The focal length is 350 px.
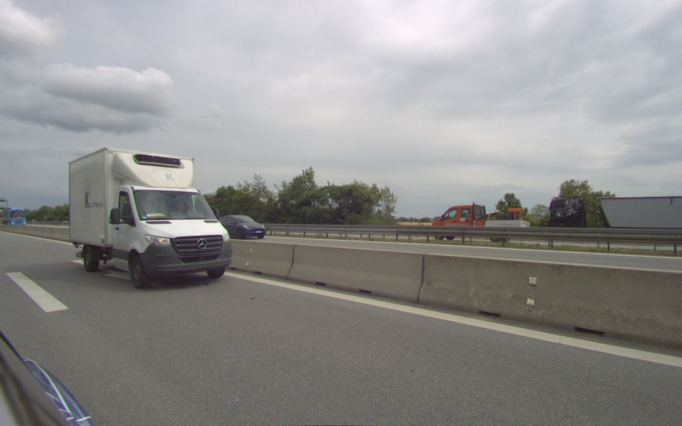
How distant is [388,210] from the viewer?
68.7 metres

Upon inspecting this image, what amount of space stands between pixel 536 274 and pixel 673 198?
3056cm

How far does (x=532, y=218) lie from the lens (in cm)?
2061

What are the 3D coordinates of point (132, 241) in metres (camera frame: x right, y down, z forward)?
(-4.78, 0.69, 8.32)

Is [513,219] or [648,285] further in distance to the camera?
[513,219]

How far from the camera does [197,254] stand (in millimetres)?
9133

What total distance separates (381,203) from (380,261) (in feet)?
192

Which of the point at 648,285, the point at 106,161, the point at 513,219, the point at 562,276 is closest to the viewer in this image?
the point at 648,285

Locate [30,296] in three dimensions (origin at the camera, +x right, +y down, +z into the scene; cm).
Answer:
(-586, 157, 680)

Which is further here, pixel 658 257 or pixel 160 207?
pixel 658 257

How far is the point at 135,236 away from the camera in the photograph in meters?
8.30

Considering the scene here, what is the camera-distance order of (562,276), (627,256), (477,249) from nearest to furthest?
1. (562,276)
2. (627,256)
3. (477,249)

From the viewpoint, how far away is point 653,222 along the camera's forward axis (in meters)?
26.7

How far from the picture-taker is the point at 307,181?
236 ft

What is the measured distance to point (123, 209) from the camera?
10049 mm

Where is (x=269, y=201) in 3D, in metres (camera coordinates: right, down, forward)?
(-14.90, -2.30, 79.38)

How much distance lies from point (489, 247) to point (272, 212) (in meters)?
58.2

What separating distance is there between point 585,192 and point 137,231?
69203 mm

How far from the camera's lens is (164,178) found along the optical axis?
10.4m

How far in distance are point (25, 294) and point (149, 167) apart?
4.34m

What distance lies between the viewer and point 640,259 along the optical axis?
38.2 feet

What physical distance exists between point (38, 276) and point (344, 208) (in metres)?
50.6

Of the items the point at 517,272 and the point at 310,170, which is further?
the point at 310,170
